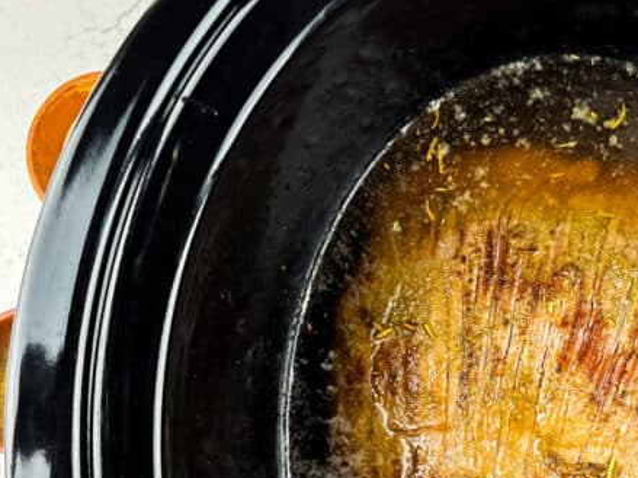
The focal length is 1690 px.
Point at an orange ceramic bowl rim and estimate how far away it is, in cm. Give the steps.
Position in the image: (54, 128)
Opposite edges: (31, 183), (79, 74)
Apparent span = sqrt((79 - 31)^2 + (183 - 74)^2) = 119 px
True span ≈ 4.5 cm
Distance = focal length * true span / apparent span = 1690 * 4.5 / 119 = 63.9 cm
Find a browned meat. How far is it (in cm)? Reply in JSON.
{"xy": [568, 452], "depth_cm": 57.9}
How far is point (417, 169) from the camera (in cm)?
57.9
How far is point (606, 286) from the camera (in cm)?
57.9
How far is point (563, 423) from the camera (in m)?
0.577
